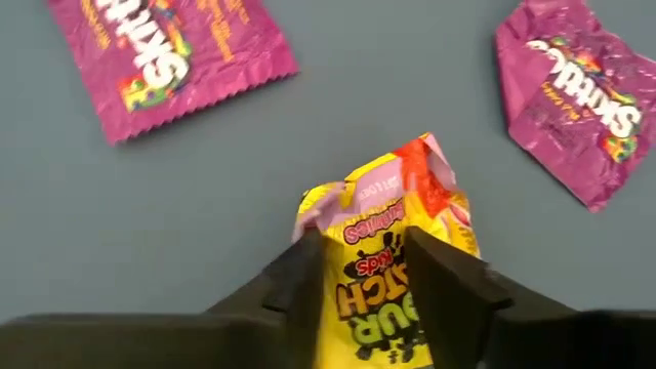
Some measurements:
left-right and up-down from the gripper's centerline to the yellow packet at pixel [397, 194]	1.0 cm to the right / 1.9 cm up
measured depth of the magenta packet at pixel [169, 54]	11.9 cm
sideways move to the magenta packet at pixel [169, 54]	6.9 cm to the left
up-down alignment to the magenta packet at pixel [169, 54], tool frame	6.0 cm up
